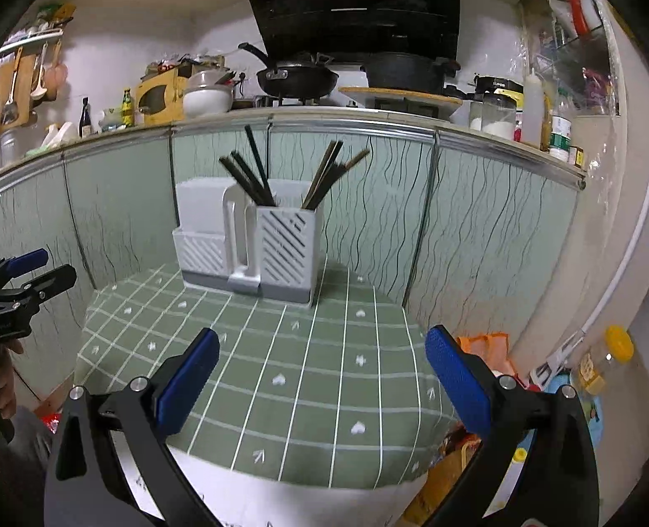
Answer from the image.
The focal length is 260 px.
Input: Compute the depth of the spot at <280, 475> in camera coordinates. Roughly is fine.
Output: 18 centimetres.
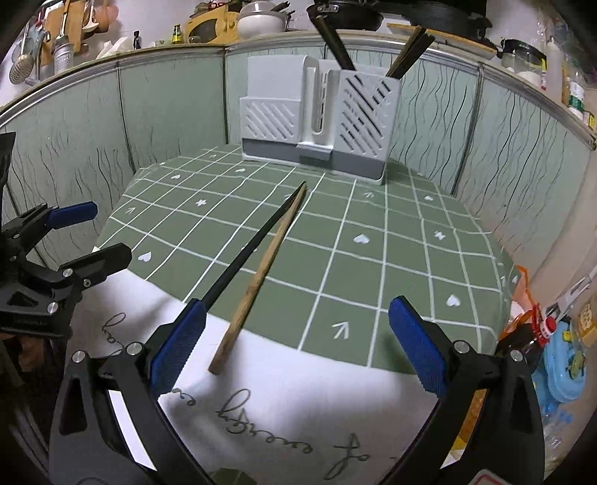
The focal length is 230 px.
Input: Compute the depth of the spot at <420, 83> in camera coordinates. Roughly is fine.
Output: 44 centimetres.
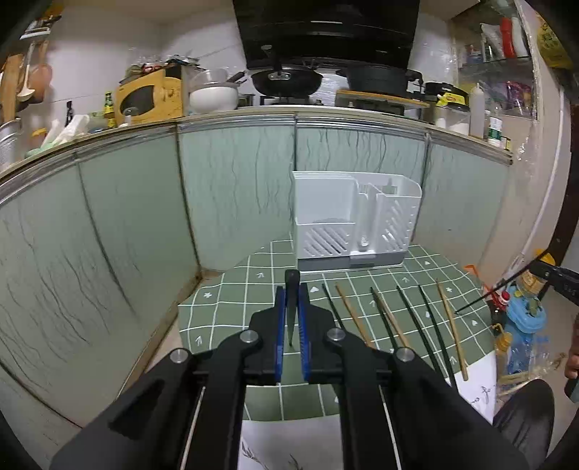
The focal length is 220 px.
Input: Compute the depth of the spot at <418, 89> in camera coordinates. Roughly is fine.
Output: 91 centimetres.
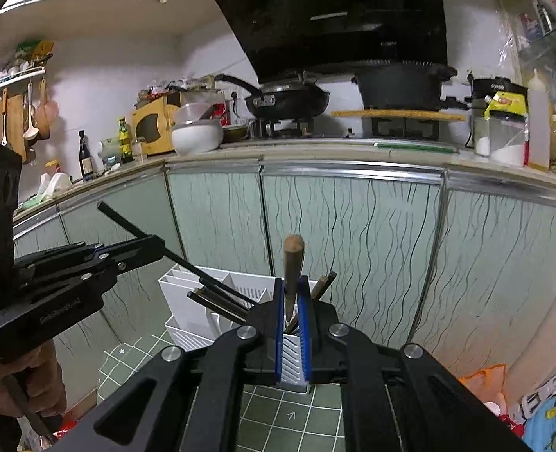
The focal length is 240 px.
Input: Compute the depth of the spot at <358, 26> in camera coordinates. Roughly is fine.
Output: 65 centimetres.
